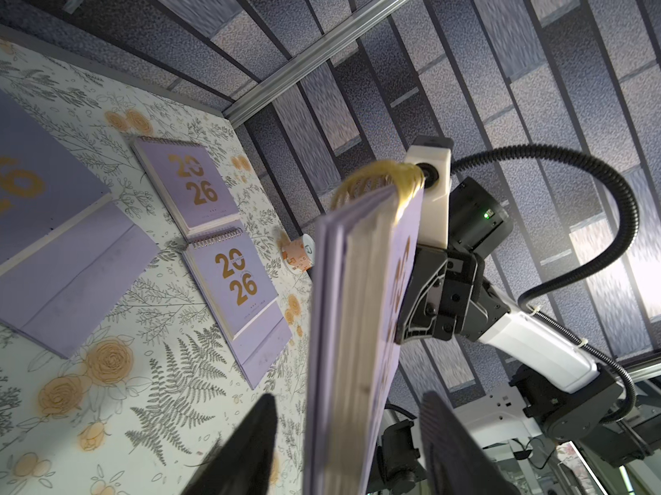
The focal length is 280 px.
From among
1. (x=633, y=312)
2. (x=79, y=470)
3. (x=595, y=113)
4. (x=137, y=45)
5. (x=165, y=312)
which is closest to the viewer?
(x=79, y=470)

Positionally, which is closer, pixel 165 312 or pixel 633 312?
pixel 165 312

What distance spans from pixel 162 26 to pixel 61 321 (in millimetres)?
429

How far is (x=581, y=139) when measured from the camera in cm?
59.7

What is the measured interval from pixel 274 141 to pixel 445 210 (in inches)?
26.06

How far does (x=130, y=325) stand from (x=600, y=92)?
931mm

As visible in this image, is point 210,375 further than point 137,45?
No

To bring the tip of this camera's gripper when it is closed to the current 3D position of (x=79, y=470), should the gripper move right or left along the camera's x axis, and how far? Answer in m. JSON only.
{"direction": "left", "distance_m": 0.197}

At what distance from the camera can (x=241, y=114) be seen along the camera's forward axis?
748mm

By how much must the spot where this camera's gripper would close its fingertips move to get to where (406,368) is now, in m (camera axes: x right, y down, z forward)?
(0.221, 0.287, 0.722)

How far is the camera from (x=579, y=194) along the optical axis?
2.033 feet

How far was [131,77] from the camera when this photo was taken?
476 millimetres

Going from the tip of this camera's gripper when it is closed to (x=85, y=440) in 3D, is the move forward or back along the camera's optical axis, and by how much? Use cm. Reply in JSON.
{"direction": "forward", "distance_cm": 13.9}

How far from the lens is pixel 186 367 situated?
33.7 centimetres

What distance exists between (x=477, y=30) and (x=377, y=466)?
2.897 feet

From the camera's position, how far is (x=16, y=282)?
9.22 inches

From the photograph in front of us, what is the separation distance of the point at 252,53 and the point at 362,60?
0.855 ft

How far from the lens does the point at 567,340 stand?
34.8cm

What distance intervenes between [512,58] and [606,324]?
65.2 centimetres

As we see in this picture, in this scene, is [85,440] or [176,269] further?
[176,269]

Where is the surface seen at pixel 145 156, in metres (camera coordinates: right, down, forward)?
(-0.253, -0.117, 0.397)

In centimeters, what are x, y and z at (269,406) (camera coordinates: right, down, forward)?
(-1.9, 4.8, 9.2)

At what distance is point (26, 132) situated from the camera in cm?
28.0

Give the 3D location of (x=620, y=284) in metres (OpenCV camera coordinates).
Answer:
(0.709, 0.084, 0.639)

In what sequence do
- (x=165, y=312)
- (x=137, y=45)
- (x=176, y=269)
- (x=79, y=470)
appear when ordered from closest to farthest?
(x=79, y=470)
(x=165, y=312)
(x=176, y=269)
(x=137, y=45)

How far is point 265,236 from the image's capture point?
628mm

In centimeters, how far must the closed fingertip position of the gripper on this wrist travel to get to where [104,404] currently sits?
27.0
